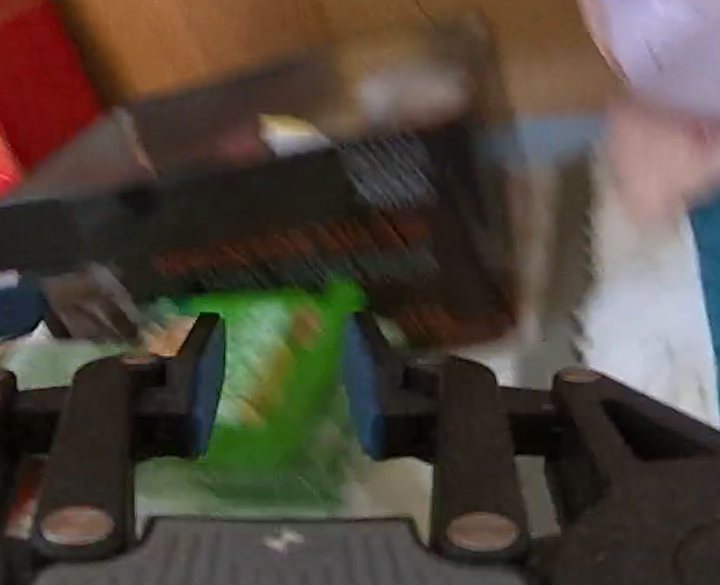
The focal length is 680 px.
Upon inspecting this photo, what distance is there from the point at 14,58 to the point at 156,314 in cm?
24.6

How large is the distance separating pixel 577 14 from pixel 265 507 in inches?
11.63

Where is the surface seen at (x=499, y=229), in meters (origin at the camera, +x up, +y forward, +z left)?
(0.020, 0.221, -0.046)

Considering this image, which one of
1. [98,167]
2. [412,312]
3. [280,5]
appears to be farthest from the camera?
[280,5]

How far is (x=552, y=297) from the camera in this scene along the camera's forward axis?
0.754 feet

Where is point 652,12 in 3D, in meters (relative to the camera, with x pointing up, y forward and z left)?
(0.092, 0.210, -0.105)

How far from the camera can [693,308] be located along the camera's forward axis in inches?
7.68

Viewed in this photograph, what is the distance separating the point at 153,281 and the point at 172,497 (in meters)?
0.085

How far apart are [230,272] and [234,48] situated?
23.6cm

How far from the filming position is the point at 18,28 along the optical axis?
380 mm

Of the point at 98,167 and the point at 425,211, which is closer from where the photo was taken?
the point at 425,211

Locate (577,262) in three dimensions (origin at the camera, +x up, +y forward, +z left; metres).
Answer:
(0.009, 0.240, -0.079)

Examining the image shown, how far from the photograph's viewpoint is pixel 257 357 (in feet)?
0.649

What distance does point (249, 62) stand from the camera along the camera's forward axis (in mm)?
415

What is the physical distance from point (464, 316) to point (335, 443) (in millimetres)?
57

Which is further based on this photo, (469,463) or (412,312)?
(412,312)

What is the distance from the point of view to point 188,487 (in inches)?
7.44

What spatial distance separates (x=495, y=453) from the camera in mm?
77

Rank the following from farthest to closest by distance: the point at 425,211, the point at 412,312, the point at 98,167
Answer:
the point at 98,167, the point at 412,312, the point at 425,211

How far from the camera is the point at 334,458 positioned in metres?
0.192

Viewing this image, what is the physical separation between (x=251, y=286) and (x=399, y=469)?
8.1cm

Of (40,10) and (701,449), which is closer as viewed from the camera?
(701,449)

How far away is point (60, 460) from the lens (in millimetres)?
69
